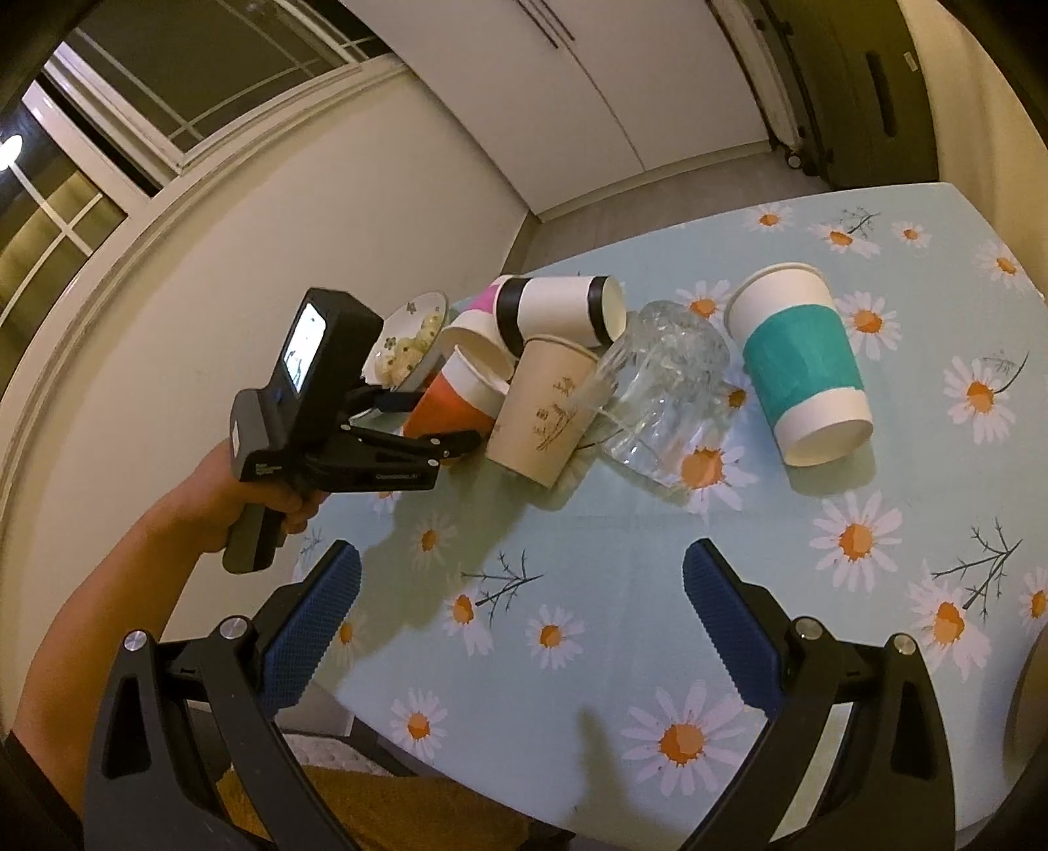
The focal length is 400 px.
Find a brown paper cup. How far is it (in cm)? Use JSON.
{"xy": [536, 433], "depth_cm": 25.0}
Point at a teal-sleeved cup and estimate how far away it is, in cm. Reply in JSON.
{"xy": [787, 329], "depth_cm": 16.2}
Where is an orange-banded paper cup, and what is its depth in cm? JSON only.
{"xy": [464, 397], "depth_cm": 31.1}
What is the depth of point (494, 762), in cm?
18.9
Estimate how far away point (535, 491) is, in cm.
29.0
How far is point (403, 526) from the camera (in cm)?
35.5
